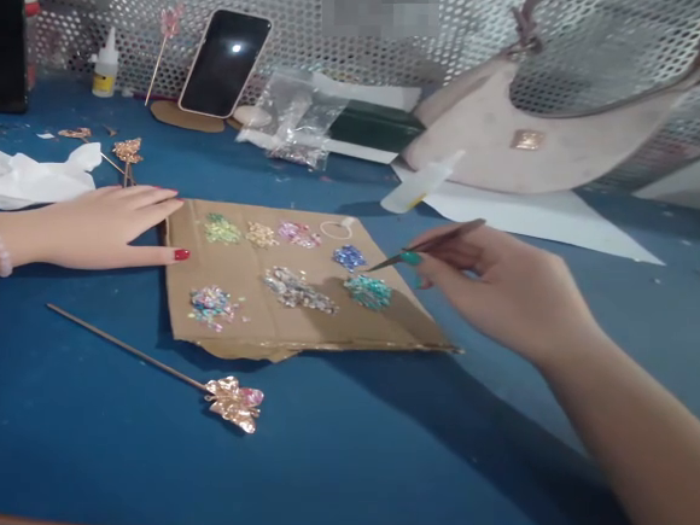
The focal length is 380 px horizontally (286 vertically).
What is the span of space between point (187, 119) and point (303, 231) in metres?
0.275

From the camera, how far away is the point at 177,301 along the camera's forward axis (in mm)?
239

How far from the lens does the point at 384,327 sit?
1.063 ft

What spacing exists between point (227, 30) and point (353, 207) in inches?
12.20

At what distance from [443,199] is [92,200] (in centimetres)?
43.1

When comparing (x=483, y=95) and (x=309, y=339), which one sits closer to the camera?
(x=309, y=339)

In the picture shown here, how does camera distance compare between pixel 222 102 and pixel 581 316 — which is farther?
pixel 222 102

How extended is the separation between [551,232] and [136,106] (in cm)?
55.1

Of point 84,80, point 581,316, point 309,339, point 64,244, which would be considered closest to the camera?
point 64,244

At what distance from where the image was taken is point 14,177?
209 millimetres

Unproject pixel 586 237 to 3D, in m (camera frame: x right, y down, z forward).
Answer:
(0.255, -0.046, 0.675)

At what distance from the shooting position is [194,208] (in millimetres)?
322

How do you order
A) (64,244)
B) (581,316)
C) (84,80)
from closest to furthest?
1. (64,244)
2. (581,316)
3. (84,80)

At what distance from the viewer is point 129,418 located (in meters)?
0.178

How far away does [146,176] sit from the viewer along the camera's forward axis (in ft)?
1.068

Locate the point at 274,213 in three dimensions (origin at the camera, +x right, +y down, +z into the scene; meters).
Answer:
(-0.061, -0.060, 0.372)

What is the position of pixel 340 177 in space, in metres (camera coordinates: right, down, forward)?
(-0.007, -0.136, 0.512)

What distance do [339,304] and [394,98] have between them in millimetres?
404

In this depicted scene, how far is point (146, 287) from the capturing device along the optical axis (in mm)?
239

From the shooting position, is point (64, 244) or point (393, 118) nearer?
point (64, 244)

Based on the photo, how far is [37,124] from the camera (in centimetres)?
30.3

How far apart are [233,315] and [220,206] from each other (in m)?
0.149

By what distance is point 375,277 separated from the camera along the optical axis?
1.225 ft
